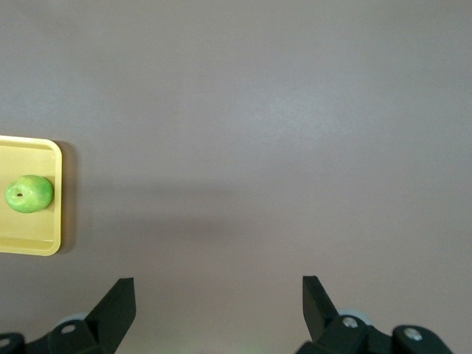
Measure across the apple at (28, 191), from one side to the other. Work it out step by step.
Physical size ~ 7.7 cm
Edge pixels: (25, 176), (33, 211)
Size in the image = sqrt((33 - 25)**2 + (211 - 176)**2) = 36 px
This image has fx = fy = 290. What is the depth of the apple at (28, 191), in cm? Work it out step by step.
Depth = focal length * physical size / size in the image = 290 * 7.7 / 36 = 62.0 cm
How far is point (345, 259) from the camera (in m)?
0.65
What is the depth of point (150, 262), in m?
0.67
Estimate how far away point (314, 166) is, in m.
0.63
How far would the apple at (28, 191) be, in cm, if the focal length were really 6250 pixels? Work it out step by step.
Depth = focal length * physical size / size in the image = 6250 * 7.7 / 36 = 1336.8 cm
